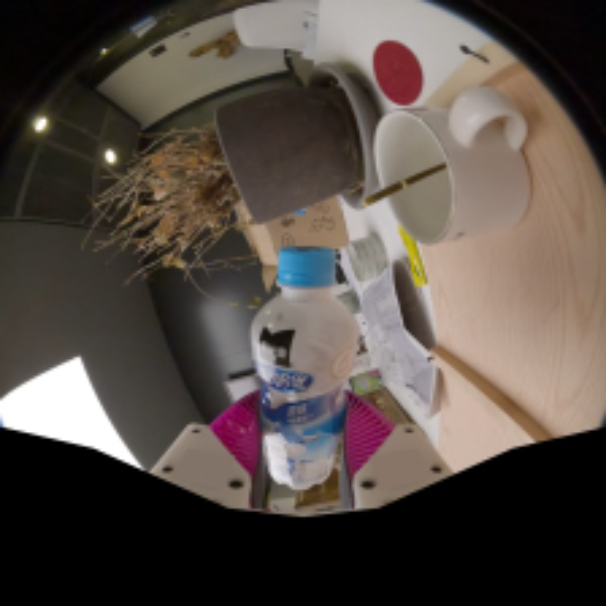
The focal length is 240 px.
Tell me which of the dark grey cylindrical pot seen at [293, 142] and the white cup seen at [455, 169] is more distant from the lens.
the dark grey cylindrical pot
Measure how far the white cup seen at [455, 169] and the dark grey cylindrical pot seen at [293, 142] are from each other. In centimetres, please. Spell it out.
twenty-two centimetres
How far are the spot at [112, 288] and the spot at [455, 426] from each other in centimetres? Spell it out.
two hundred sixty-nine centimetres
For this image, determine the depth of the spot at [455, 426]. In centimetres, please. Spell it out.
twenty-seven centimetres
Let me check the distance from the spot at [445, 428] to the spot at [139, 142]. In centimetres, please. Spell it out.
four hundred fifty-nine centimetres
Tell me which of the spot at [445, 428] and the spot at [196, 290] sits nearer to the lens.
the spot at [445, 428]
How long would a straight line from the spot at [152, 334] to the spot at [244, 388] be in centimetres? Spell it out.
one hundred twenty-six centimetres
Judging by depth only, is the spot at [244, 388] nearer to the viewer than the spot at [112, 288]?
no
